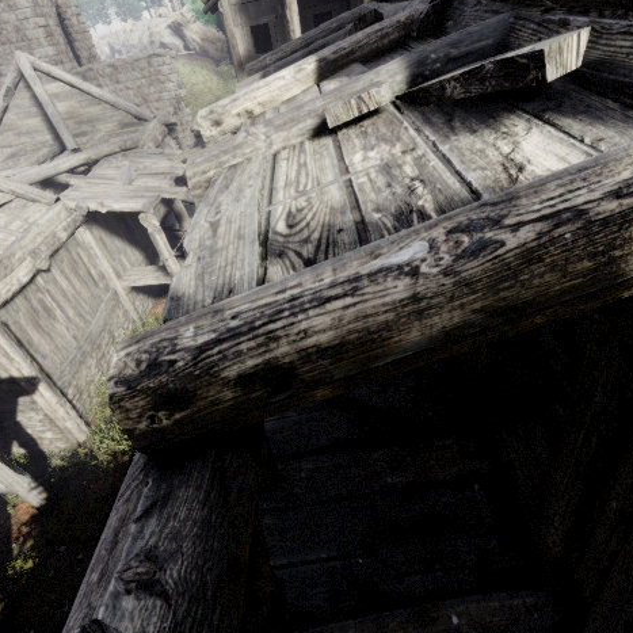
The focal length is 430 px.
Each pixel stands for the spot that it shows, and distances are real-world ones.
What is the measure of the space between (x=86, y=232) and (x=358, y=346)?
1476cm

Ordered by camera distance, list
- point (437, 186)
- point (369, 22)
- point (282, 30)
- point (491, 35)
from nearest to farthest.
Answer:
point (437, 186) < point (491, 35) < point (369, 22) < point (282, 30)

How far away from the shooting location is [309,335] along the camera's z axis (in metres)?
1.23

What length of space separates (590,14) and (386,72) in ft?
3.95

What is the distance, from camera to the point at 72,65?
91.0 feet

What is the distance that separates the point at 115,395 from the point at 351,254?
32.6 inches

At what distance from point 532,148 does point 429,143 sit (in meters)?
0.57

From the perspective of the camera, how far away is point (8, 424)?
37.0 ft

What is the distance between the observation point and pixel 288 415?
15.5 ft

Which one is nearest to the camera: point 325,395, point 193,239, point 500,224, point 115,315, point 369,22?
point 500,224

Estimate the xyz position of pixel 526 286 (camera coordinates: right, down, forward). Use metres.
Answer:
(0.57, -0.08, 1.17)

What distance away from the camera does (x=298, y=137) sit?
310cm

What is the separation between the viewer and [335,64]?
178 inches

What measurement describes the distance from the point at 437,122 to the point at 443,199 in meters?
0.91

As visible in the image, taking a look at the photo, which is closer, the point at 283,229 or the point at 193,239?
the point at 283,229

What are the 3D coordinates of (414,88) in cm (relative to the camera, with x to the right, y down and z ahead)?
(60, -136, 277)

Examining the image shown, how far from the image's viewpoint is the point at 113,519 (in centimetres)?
140

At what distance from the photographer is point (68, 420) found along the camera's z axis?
11.2 meters

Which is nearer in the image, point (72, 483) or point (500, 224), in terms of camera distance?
point (500, 224)

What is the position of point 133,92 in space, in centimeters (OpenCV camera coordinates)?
(-1086, -1317, 2814)

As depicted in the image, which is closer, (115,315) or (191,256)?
(191,256)

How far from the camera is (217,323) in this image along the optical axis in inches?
51.9

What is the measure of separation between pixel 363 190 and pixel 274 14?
740 inches
